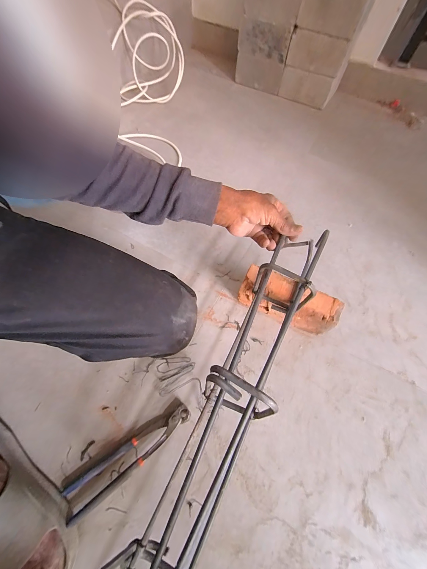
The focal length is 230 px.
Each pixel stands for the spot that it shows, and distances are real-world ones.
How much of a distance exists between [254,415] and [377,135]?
0.983m

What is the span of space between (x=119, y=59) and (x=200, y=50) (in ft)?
1.474

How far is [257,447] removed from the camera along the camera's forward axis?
0.402m

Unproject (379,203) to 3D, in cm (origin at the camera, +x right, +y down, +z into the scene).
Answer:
(48.6, -23.7, 66.5)

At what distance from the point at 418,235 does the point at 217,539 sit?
2.635ft

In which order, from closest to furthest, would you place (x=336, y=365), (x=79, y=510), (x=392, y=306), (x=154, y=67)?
(x=79, y=510) → (x=336, y=365) → (x=392, y=306) → (x=154, y=67)

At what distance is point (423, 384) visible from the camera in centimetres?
45.4

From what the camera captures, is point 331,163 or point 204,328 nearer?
point 204,328

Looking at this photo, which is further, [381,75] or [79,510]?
[381,75]

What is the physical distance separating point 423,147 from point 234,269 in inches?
32.02

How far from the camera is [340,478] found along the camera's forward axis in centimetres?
38.3

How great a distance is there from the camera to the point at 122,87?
0.905 m

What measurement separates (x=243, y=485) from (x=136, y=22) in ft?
4.441

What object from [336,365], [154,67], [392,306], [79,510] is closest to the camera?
[79,510]

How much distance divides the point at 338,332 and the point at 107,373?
489 millimetres

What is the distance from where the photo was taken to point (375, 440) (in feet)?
1.342

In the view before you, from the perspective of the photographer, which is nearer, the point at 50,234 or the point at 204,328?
the point at 50,234

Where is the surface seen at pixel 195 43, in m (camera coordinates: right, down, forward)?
(-0.089, -1.166, 1.099)

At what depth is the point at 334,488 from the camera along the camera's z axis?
0.376m

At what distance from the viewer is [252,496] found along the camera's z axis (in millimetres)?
367

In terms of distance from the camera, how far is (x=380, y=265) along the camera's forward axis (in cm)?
57.6

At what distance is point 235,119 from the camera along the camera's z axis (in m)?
0.860

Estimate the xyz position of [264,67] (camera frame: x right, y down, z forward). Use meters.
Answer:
(0.199, -0.845, 0.885)
